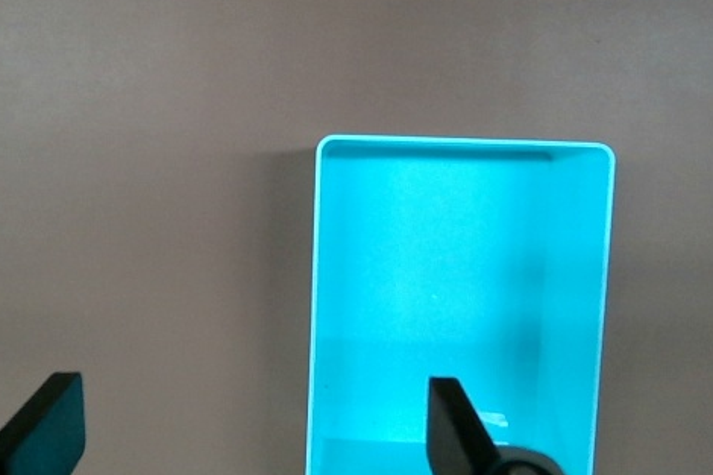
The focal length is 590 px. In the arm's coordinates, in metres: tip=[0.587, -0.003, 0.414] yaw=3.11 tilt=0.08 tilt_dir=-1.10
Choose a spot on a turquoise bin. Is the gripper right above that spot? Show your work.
Turquoise bin: pixel (463, 248)
Spot straight below the gripper: (301, 215)
Error right in the picture ≈ 0.158 m
Error up in the picture ≈ -0.034 m
Picture right, in the arm's axes = (cos(yaw), sin(yaw)) = (cos(3.11), sin(3.11)) = (-1.000, 0.032)
Picture up, in the arm's axes = (-sin(yaw), cos(yaw)) = (-0.032, -1.000)
Move = error right × picture right + error up × picture up = 0.158 × (-1.000, 0.032) + (-0.034) × (-0.032, -1.000) = (-0.157, 0.039) m
Goal = tip + move = (0.587, -0.003) + (-0.157, 0.039) = (0.430, 0.036) m
Distance to move = √((-0.157)² + 0.039²) = 0.162 m
Lined up (within 0.02 m)? 0.162 ≥ 0.02, so no
